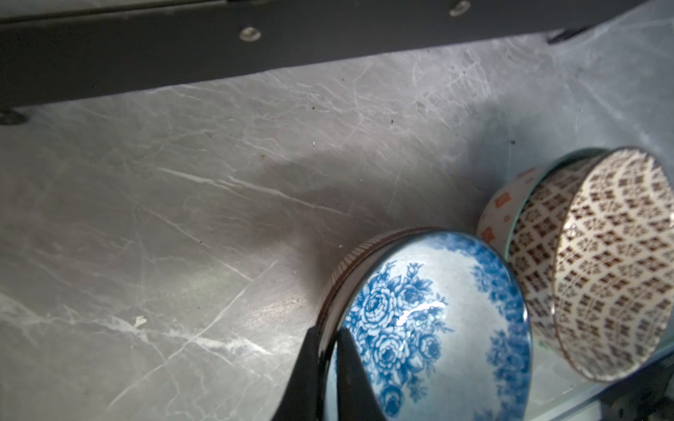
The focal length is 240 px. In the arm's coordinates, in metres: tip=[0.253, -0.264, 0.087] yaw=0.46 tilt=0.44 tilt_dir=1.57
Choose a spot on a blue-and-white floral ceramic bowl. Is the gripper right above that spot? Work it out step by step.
Blue-and-white floral ceramic bowl: pixel (436, 320)
Where the gripper would land: (327, 342)
Offset right in the image ≈ 0.079 m
Offset up in the image ≈ -0.021 m (measured parallel to the ground, though from here the point appears above the landing spot)
Image right, in the arm's axes = (cos(yaw), sin(yaw)) = (cos(0.46), sin(0.46)) = (0.896, 0.444)
Image up, in the arm's axes = (-sin(yaw), cos(yaw)) = (-0.444, 0.896)
Move = offset right * image right + offset up * image up = 0.079 * (0.896, 0.444) + (-0.021) * (-0.444, 0.896) = (0.080, 0.016) m
Goal = tip + move = (0.253, -0.264) + (0.080, 0.016) = (0.333, -0.248) m
Length of the move = sqrt(0.080^2 + 0.016^2) = 0.082 m
Lined up (within 0.02 m)? 0.082 >= 0.02, so no
